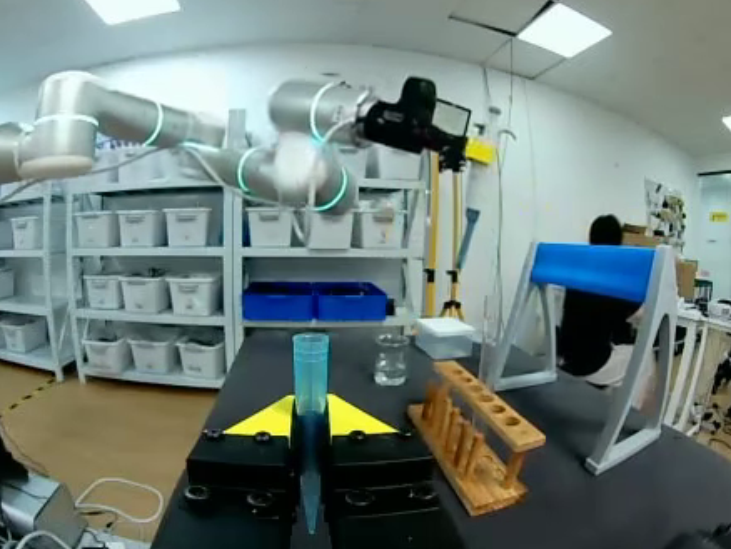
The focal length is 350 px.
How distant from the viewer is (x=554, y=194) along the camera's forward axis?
291.3 cm

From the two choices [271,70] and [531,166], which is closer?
[271,70]

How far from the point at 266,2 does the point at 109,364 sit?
8.728ft

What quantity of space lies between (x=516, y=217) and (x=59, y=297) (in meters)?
3.895

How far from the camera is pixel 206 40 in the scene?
2.131 meters

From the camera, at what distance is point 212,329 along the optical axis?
231.2cm

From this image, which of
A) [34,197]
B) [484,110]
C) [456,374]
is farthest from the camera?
[484,110]

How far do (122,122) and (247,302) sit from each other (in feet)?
5.052

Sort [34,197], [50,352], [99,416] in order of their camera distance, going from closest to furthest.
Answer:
[99,416], [34,197], [50,352]

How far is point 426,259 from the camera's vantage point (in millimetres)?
2116

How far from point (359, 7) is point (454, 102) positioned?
112.3 cm

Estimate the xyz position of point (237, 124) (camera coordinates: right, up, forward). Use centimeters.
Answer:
(-73.8, 90.4, 186.8)

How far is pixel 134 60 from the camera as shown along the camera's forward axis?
6.897 feet

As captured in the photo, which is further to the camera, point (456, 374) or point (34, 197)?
point (34, 197)

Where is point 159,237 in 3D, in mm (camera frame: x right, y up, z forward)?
(-1282, 233, 1931)

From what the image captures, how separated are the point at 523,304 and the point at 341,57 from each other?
2.616 meters

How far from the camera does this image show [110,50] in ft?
6.186

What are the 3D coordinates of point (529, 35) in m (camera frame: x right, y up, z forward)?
(1.346, 1.789, 2.033)

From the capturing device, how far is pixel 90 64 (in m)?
1.956

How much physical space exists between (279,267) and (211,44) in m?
1.928

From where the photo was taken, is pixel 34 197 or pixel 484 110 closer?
pixel 34 197

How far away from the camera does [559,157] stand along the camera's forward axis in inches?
114.26

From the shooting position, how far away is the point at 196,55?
7.280ft
